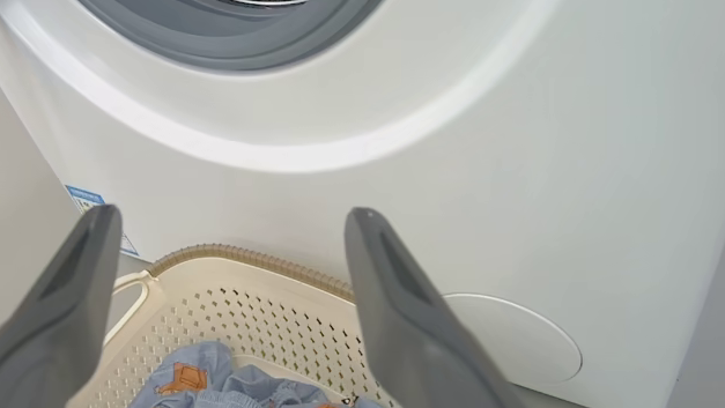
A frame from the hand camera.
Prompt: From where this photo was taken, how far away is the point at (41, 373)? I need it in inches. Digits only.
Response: 2.6

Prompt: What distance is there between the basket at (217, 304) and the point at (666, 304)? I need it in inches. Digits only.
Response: 13.6

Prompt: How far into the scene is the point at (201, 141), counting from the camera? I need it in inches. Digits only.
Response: 18.2

